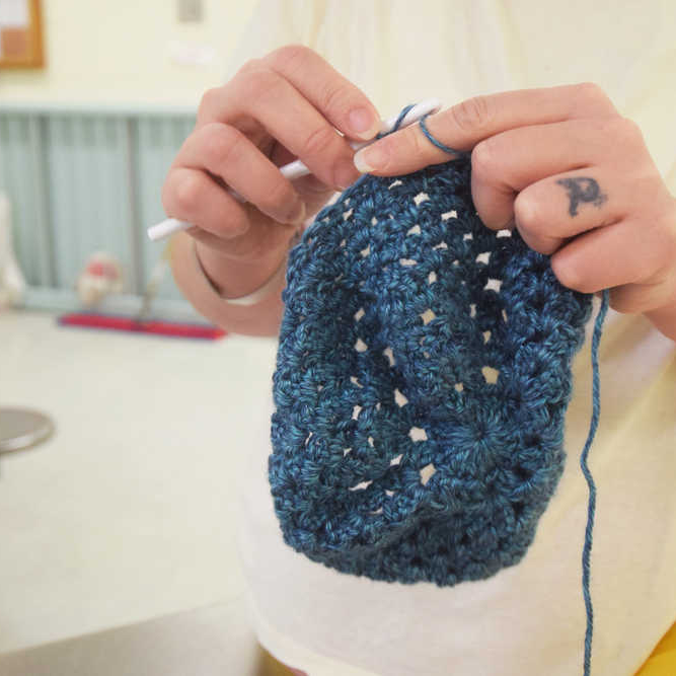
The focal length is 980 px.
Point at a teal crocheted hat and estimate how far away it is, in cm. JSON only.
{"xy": [418, 385], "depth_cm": 46.8}
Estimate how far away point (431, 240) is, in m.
0.46
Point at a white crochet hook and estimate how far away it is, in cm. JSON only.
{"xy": [300, 165], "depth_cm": 50.5}
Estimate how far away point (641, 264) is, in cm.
41.5
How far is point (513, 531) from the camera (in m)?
0.46
